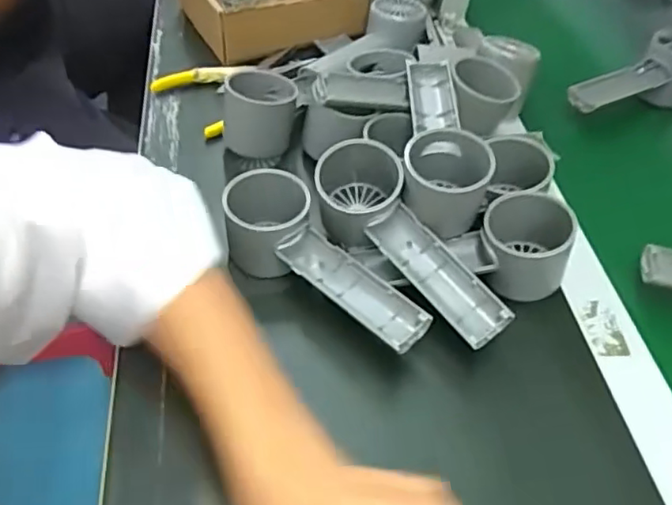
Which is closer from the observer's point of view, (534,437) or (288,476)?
(288,476)

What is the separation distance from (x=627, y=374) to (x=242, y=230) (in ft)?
0.861

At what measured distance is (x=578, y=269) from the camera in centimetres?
42.8

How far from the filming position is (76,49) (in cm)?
87.1

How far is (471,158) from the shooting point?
41.8 centimetres

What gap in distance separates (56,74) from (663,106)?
2.550 ft

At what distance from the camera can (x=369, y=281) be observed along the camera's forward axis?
0.387 m

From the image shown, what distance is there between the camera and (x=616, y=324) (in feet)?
1.359

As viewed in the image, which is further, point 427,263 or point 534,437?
point 427,263

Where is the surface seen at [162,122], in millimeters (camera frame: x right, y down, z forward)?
(-151, -113, 524)

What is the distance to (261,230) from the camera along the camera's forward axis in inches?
15.07

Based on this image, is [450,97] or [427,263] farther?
[450,97]

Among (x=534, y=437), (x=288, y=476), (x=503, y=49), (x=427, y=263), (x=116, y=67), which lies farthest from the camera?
(x=116, y=67)

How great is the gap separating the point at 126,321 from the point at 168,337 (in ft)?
0.093

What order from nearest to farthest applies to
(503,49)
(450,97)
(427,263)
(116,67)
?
(427,263) → (450,97) → (503,49) → (116,67)

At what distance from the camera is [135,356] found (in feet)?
1.197

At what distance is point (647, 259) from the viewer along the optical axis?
0.425 m

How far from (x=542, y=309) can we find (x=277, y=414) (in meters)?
0.214

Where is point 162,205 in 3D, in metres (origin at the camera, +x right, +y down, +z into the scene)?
(-0.097, -0.026, 0.338)

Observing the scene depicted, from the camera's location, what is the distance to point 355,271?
1.284 feet

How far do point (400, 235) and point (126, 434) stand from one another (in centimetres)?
20.9

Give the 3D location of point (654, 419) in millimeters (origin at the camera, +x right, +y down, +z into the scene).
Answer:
(197, 103, 378)

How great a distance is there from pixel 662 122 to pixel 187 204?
0.512 metres
